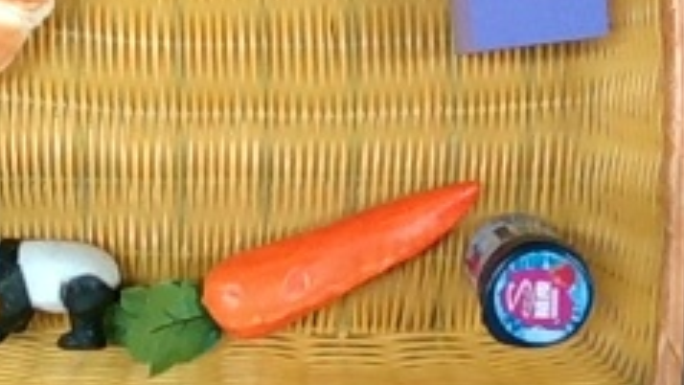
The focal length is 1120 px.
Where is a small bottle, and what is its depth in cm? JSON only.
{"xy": [533, 283], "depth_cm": 47.5}
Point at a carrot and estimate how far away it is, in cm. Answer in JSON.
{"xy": [257, 291], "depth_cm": 52.6}
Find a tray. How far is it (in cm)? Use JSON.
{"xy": [245, 76], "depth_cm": 54.8}
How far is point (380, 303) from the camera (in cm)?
55.8
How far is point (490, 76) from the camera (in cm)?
54.6
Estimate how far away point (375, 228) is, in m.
0.534
